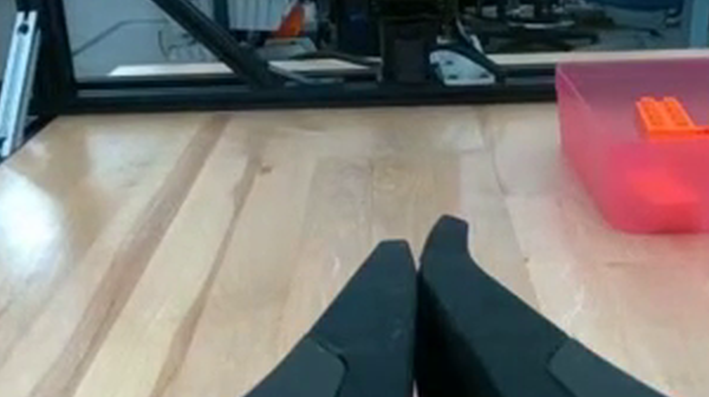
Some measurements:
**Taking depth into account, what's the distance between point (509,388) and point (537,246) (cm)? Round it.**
42 centimetres

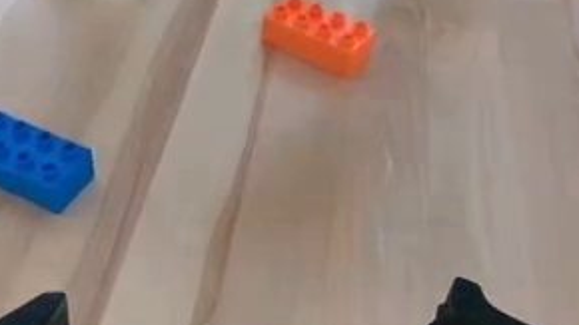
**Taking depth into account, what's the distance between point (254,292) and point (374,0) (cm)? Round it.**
25 centimetres

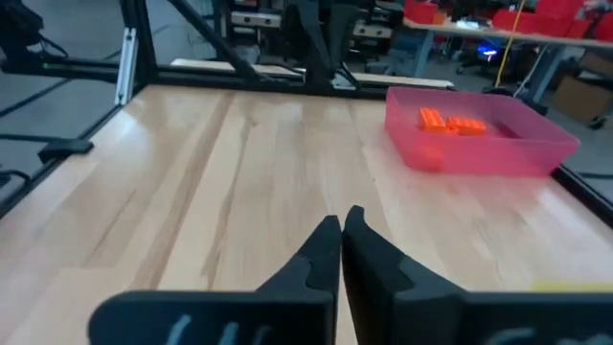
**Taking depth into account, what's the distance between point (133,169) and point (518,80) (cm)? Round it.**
397 centimetres

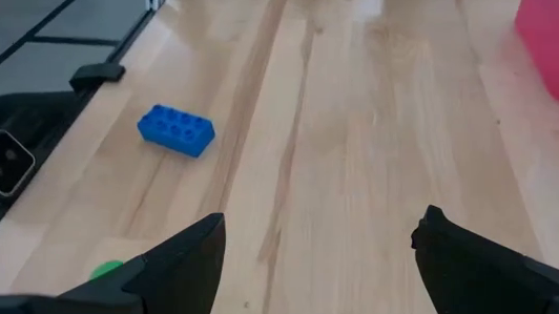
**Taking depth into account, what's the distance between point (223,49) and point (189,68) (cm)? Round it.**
5 centimetres

